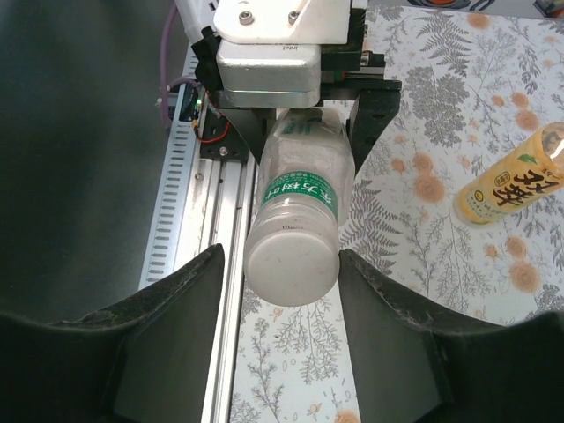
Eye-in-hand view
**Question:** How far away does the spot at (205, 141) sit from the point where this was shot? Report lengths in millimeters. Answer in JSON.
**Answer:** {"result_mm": 499}

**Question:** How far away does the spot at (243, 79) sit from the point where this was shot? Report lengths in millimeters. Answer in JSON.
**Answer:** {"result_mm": 143}

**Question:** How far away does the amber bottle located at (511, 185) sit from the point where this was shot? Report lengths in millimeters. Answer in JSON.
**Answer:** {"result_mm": 385}

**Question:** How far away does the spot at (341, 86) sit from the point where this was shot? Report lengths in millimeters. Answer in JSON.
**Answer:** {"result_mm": 188}

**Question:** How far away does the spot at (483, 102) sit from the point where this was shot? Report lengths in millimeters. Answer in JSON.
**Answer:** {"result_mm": 568}

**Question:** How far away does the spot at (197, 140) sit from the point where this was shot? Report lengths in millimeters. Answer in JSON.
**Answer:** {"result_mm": 516}

